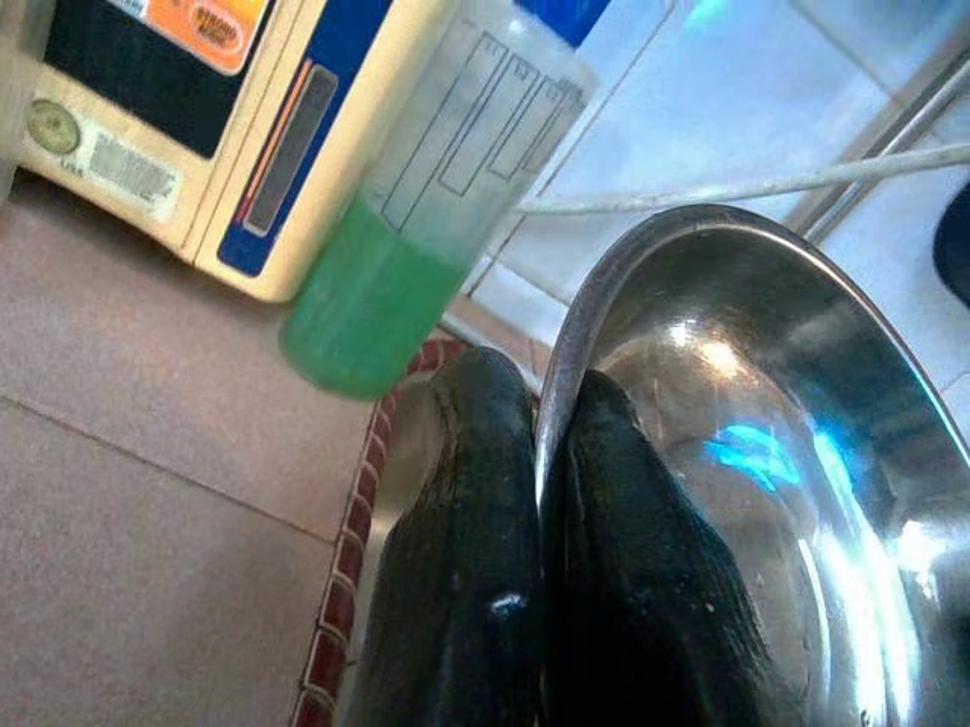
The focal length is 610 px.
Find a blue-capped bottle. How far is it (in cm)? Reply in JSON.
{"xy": [408, 229], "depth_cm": 23.7}
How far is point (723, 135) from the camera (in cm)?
40.8
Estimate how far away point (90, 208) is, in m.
0.27
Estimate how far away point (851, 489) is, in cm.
18.3
